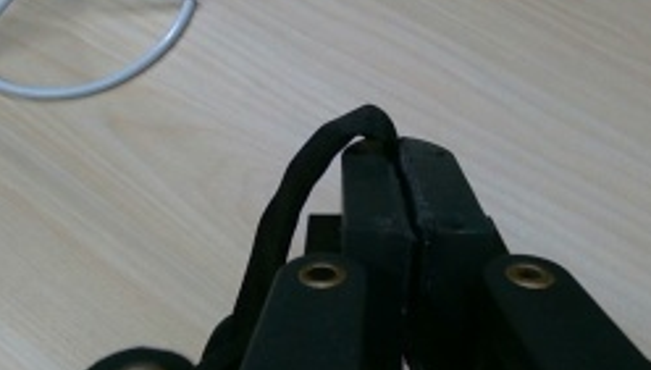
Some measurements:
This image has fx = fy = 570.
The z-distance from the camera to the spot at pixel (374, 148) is 114 mm.
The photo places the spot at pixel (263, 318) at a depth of 65 mm.
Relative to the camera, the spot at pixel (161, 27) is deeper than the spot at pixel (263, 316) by 237 mm.
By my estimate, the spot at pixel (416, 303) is 81 mm from the camera.
